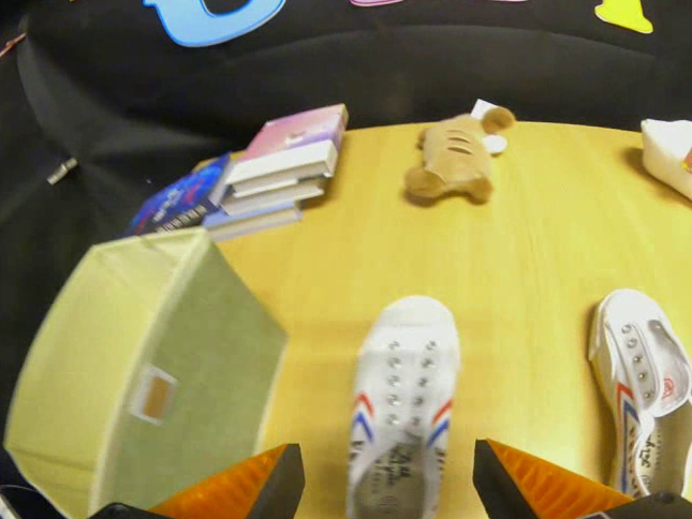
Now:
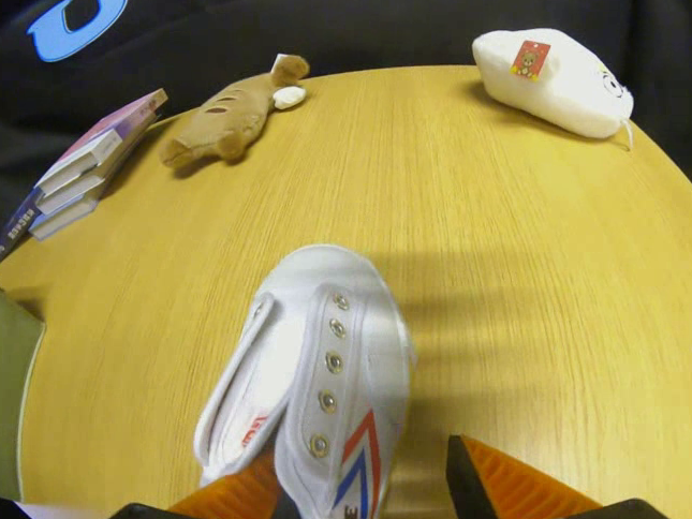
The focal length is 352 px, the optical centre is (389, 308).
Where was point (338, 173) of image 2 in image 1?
[583, 226]
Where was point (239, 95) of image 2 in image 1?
[468, 138]
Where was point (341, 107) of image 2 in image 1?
[544, 163]
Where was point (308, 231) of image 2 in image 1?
[588, 270]
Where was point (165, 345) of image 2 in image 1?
[505, 349]
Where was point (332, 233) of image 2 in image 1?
[604, 273]
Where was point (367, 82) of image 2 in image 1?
[545, 138]
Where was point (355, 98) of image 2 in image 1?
[548, 155]
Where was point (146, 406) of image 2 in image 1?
[499, 398]
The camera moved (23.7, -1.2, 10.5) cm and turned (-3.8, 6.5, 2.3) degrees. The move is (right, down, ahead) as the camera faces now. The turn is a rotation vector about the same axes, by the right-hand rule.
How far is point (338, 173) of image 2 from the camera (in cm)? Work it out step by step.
In image 1: (583, 226)
Lens distortion: too large to triangulate
Depth ≈ 28.9 cm
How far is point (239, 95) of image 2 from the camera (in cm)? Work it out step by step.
In image 1: (468, 138)
Lens distortion: too large to triangulate
Depth ≈ 32.7 cm
